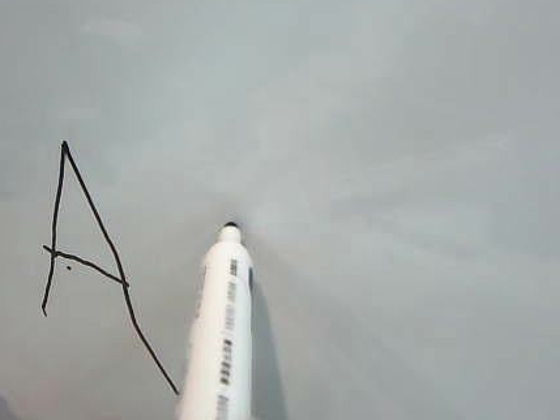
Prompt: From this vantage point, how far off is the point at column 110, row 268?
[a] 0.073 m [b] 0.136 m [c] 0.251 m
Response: c

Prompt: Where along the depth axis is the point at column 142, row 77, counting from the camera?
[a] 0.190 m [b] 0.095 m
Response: a

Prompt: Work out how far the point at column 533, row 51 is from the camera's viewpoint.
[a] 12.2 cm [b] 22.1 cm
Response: a

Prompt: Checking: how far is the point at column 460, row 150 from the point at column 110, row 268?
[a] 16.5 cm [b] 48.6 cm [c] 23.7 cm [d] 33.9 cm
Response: a

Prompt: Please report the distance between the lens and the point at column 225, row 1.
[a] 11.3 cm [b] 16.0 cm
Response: b

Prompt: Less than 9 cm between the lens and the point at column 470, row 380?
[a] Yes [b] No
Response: b

